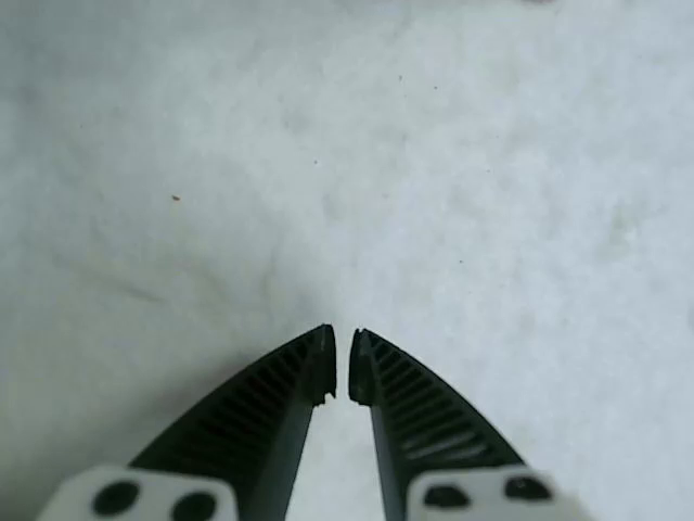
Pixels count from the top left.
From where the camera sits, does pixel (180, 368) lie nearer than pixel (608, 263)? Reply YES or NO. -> YES.
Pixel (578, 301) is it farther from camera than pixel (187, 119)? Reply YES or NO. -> YES.
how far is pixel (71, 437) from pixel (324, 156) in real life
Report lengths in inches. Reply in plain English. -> My estimate is 4.4 inches.
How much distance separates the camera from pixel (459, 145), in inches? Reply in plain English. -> It's about 6.7 inches away.
